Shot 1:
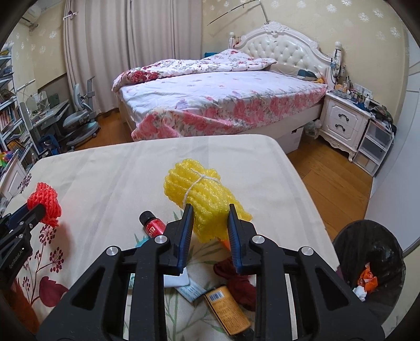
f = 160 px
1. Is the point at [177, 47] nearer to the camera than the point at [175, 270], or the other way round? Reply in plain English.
Pretty sure it's the point at [175, 270].
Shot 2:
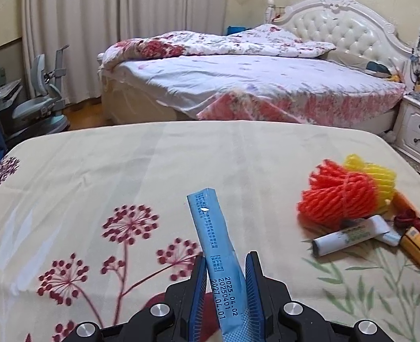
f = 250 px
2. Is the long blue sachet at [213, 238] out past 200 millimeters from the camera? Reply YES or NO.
NO
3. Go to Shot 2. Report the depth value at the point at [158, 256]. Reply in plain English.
197 millimeters, roughly.
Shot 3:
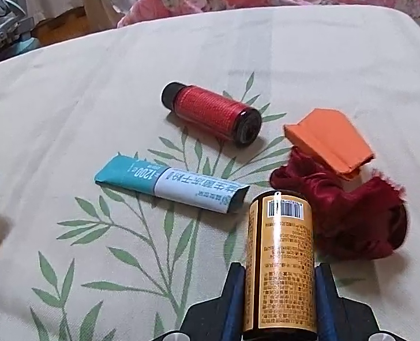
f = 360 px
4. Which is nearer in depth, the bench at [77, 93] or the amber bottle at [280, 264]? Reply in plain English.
Going with the amber bottle.
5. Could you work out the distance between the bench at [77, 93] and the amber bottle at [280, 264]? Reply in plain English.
Roughly 254 millimeters.
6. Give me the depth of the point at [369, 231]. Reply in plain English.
Somewhere near 120 millimeters.
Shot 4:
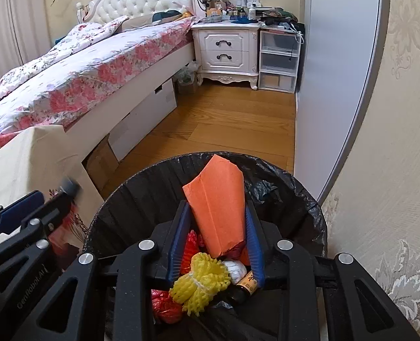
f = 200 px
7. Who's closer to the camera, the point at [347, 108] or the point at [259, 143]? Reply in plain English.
Closer: the point at [347, 108]
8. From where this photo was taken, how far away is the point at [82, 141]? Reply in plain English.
Around 765 millimeters.
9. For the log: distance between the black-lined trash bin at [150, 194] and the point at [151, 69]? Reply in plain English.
They're about 1074 millimeters apart.
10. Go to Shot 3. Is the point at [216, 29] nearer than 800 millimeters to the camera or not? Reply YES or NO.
YES
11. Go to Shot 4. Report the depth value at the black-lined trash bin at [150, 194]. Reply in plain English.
Roughly 276 millimeters.
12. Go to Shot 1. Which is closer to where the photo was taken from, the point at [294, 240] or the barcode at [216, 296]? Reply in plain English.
The barcode at [216, 296] is nearer the lens.
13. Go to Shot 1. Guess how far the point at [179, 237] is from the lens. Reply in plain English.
82 millimeters or so.
